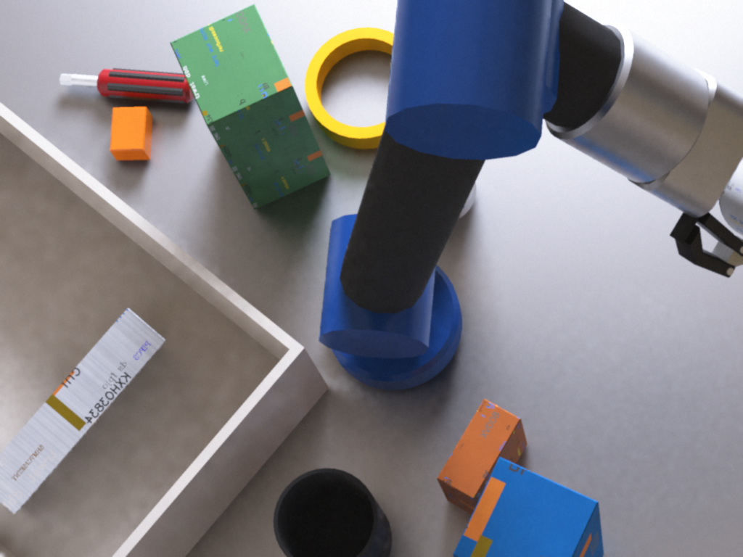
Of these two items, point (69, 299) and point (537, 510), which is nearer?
point (537, 510)

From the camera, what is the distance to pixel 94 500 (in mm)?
1545

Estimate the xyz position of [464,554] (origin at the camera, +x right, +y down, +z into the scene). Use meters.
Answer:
(0.059, 0.177, 1.288)

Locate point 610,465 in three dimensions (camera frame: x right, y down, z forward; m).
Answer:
(0.179, 0.140, 1.506)

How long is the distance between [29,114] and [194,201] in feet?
0.530

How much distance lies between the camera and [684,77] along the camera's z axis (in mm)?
1122

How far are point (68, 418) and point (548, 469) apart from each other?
359mm

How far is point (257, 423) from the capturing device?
4.795 ft

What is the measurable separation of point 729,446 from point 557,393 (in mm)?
134

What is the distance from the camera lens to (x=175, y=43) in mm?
1446

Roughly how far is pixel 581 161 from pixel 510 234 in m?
0.081

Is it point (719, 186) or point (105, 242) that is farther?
point (105, 242)

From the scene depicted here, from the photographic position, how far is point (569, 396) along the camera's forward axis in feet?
5.004

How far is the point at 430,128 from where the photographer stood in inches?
39.98

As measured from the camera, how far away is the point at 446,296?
59.98 inches

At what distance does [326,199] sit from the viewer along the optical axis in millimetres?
1596

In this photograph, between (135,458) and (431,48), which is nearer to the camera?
(431,48)
